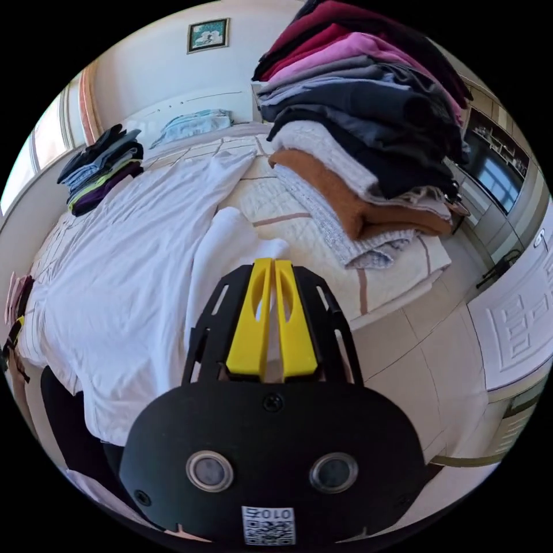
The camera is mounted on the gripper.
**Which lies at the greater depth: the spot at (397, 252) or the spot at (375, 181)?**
spot at (397, 252)

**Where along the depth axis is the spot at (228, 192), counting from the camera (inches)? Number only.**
11.9

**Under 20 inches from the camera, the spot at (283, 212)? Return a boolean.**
True

